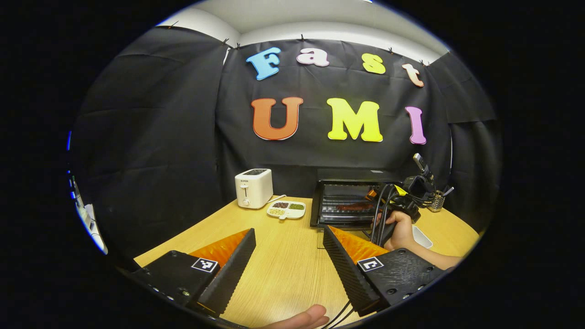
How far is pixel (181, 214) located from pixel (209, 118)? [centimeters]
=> Just about 62.8 cm.
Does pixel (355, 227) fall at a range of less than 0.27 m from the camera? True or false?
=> false
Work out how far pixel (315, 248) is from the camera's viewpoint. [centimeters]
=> Roughly 34.5 cm.
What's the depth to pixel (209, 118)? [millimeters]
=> That's 696 mm.
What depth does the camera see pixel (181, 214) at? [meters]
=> 0.586 m, roughly.
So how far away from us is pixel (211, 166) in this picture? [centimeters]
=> 75.0 cm or so.
